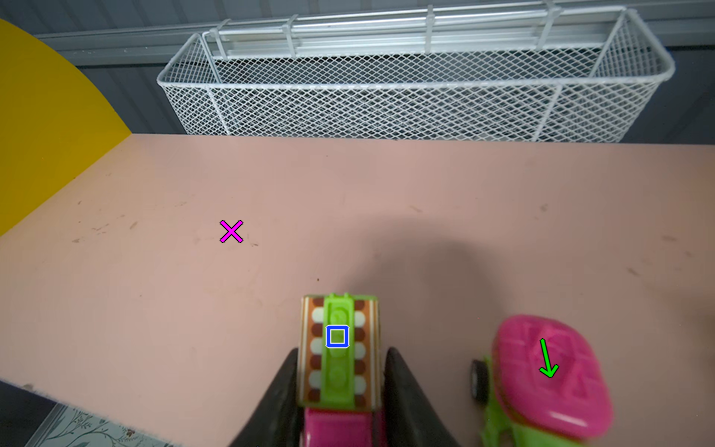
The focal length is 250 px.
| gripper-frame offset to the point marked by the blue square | 0.001 m to the left, 0.025 m up, 0.010 m back |
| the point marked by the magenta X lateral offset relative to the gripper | 0.072 m to the left |
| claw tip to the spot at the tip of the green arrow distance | 0.064 m |
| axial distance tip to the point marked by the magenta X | 0.081 m |
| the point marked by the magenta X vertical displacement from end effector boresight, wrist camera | 0.006 m up |
